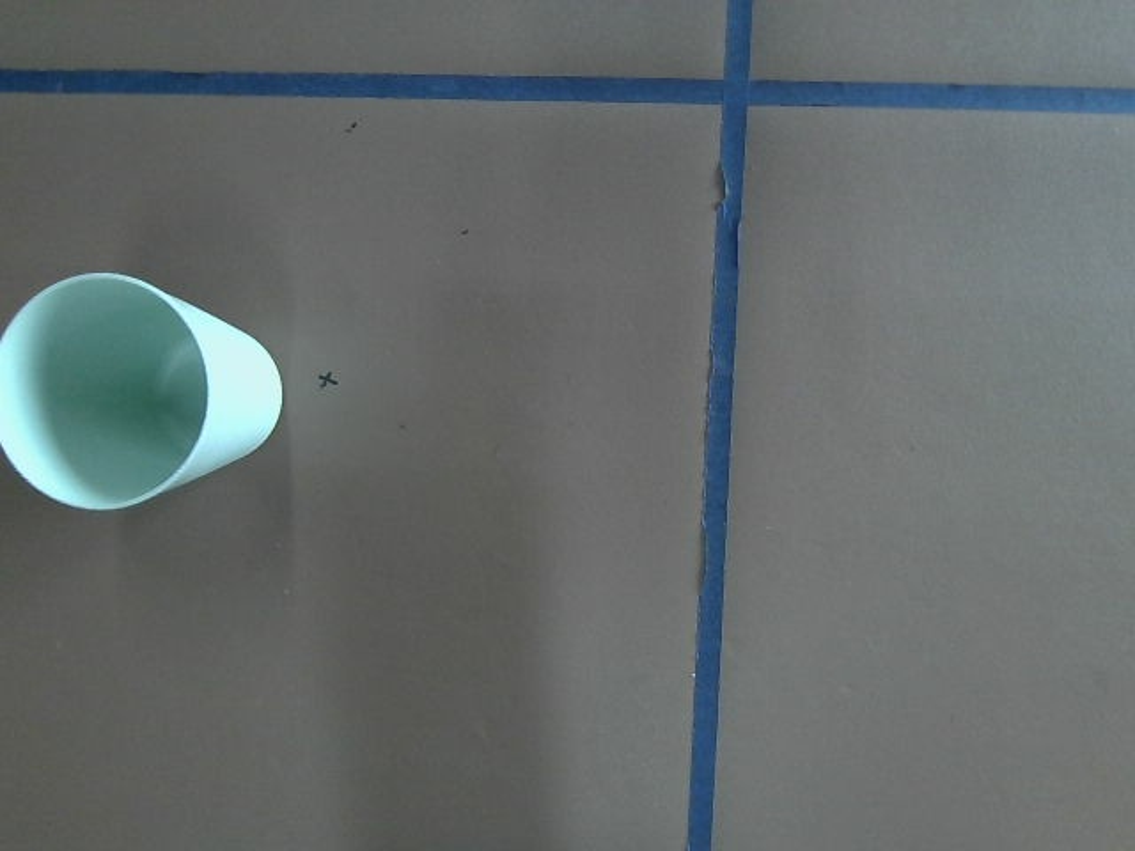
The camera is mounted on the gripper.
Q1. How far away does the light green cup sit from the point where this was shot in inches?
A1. 12.8

